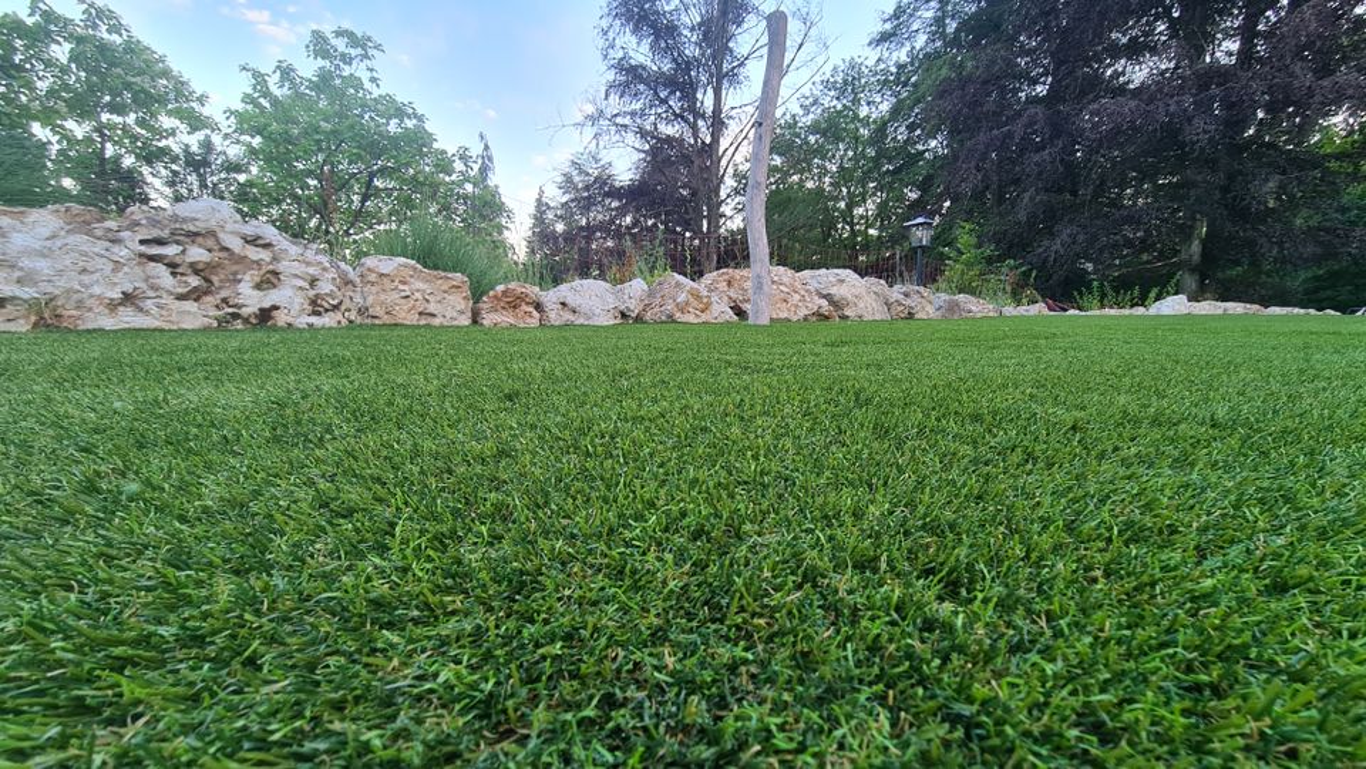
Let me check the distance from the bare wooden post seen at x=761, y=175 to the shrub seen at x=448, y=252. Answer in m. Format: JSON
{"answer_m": 2.43}

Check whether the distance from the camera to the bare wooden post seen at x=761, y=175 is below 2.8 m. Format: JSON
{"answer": false}

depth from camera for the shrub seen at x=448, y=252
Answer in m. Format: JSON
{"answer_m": 4.34}

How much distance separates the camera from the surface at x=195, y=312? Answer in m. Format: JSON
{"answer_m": 3.04}

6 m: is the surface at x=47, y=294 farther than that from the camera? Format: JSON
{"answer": false}

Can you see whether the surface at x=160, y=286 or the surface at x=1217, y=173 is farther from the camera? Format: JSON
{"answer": "surface at x=1217, y=173"}

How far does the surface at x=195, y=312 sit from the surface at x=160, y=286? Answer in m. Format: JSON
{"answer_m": 0.21}

